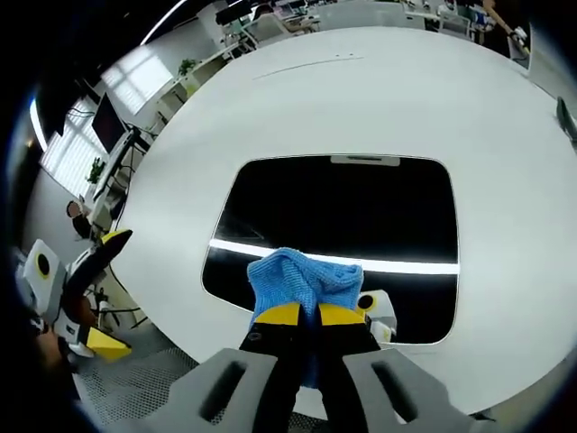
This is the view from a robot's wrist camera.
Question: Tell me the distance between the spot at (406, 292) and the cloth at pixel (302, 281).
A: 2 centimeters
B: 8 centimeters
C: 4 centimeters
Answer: B

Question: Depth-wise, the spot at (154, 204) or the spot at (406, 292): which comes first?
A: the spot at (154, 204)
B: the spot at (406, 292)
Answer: B

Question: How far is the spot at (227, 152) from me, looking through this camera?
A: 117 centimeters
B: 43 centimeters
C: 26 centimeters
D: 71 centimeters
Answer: C

